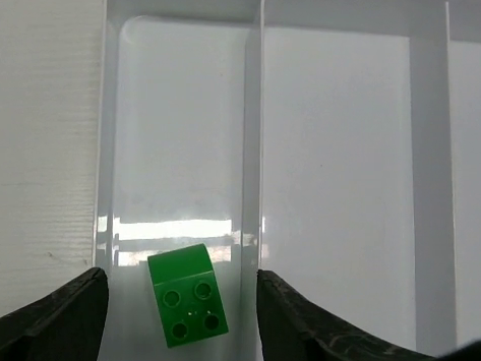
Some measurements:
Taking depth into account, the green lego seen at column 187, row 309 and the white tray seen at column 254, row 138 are 10 cm apart.
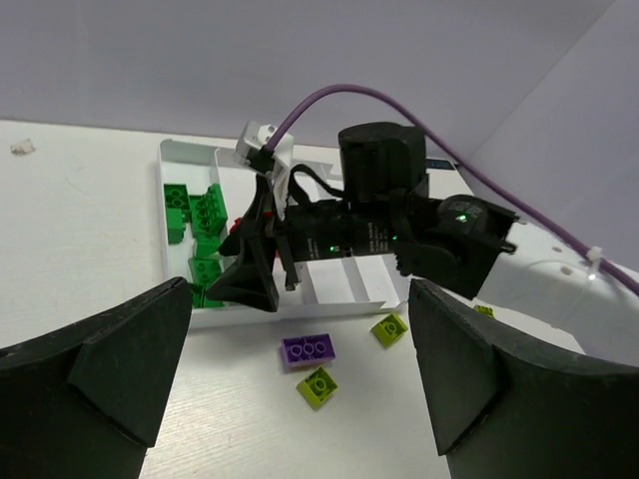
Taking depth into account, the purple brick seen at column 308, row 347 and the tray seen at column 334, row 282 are 12 cm apart.
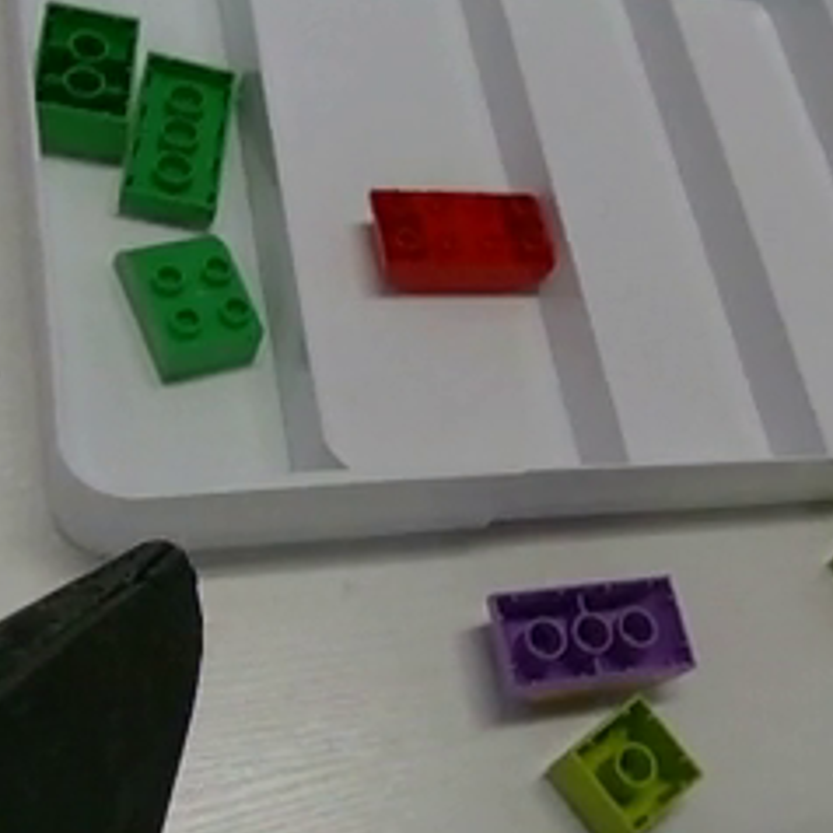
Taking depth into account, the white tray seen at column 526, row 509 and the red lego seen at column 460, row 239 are 10 cm apart.
